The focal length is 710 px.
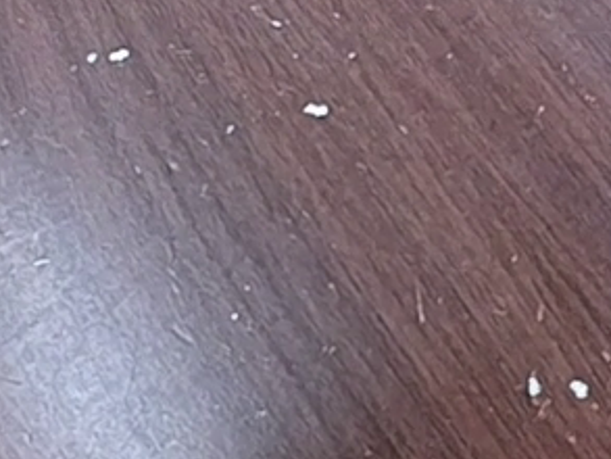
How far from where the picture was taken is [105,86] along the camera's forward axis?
0.162 metres

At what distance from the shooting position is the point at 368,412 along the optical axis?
5.58 inches

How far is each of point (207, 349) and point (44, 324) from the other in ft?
0.128

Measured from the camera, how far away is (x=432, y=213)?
0.148 metres

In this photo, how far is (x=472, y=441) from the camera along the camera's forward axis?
138 millimetres

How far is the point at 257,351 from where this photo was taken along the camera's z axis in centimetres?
14.6

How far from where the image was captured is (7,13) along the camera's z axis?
6.69 inches

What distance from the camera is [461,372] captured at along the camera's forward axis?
0.141 meters

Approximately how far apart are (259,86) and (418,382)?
2.89 inches

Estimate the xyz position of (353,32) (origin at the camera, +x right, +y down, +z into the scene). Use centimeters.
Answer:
(1.0, -4.5, 15.8)

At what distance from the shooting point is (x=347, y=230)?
0.149 m

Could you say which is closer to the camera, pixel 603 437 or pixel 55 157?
pixel 603 437

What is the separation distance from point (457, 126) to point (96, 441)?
10.5 cm

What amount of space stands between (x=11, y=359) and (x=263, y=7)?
100mm

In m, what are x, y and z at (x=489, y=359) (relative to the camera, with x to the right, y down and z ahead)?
(0.038, 0.027, 0.141)

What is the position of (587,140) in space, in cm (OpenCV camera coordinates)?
(6.2, -2.0, 14.7)

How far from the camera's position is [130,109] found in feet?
0.525

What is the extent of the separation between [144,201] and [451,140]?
0.225 ft

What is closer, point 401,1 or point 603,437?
point 603,437

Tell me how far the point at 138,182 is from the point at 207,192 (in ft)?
0.054
